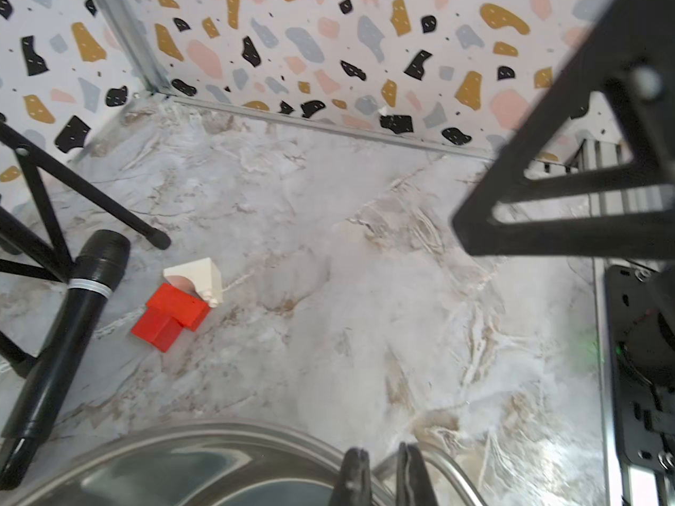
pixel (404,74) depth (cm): 52.3
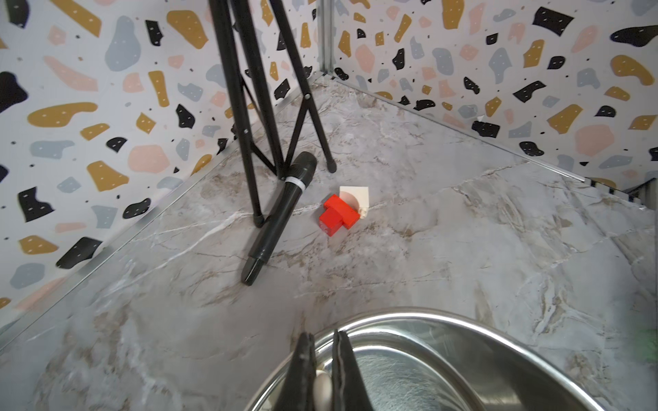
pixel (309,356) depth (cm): 7.8
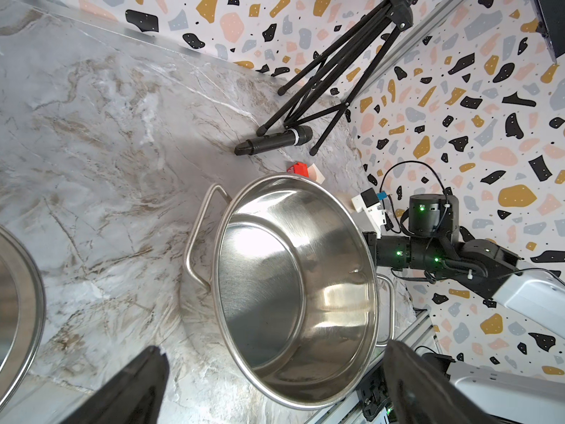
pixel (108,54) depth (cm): 40.4
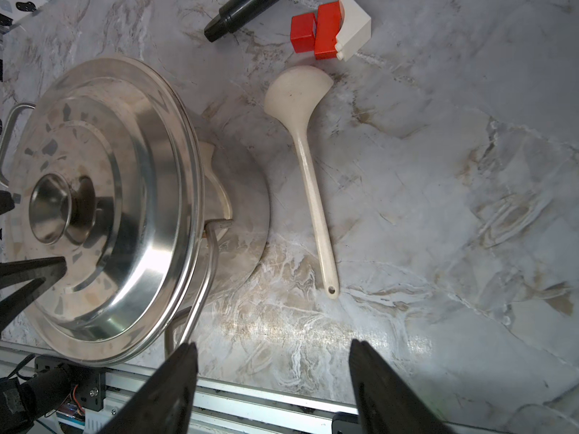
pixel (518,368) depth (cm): 25.8
